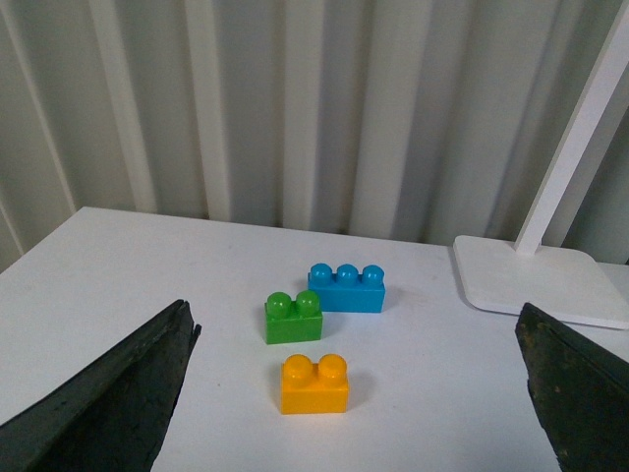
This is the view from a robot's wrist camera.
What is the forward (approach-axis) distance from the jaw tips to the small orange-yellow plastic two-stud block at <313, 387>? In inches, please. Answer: ~6.6 inches
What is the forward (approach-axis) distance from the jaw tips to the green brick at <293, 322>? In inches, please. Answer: ~10.1 inches
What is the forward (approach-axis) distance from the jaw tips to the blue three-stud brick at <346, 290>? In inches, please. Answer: ~12.2 inches
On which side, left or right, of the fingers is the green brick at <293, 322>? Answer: Left
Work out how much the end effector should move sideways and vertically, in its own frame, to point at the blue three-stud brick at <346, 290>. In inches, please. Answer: Right: 1.2 inches, down: 8.9 inches
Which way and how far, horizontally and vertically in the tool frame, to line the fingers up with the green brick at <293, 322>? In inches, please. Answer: Left: 1.3 inches, down: 9.0 inches
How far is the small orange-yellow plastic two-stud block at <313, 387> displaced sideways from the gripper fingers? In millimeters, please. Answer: Left: 10 millimeters
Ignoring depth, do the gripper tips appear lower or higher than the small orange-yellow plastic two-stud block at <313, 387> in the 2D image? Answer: Higher
